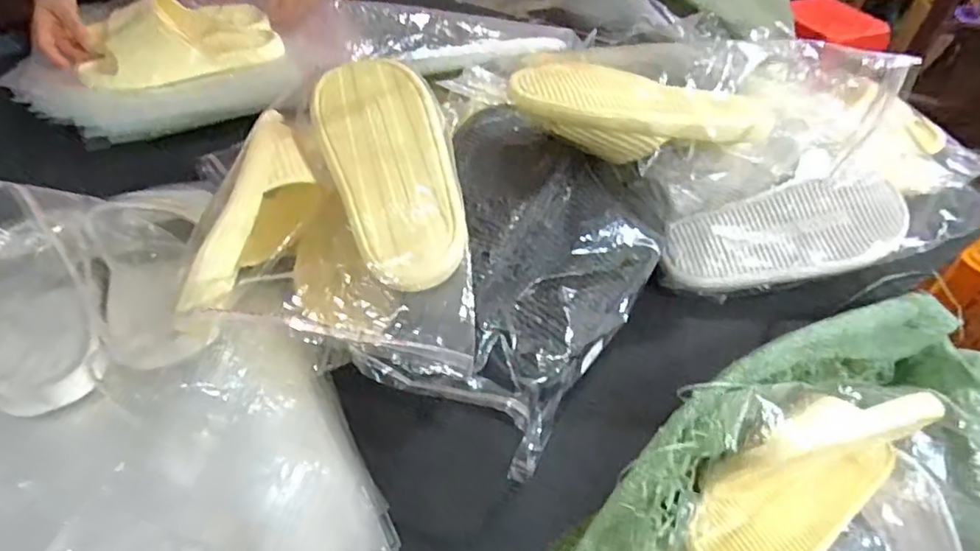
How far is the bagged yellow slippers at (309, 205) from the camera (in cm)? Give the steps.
Endpoints: (361, 59), (361, 342)
Actual size ≈ 23.4 cm
Apparent size = 342 − 59 = 283 px
Focal length ≈ 580 px
Depth = focal length × actual size ÷ apparent size = 580 × 23.4 ÷ 283 = 48.0 cm
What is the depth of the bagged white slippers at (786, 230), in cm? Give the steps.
Endpoints: (662, 259), (908, 210)
Actual size ≈ 26.3 cm
Apparent size = √((908 − 662)² + (259 − 210)²) = 251 px
Depth = focal length × actual size ÷ apparent size = 580 × 26.3 ÷ 251 = 60.8 cm
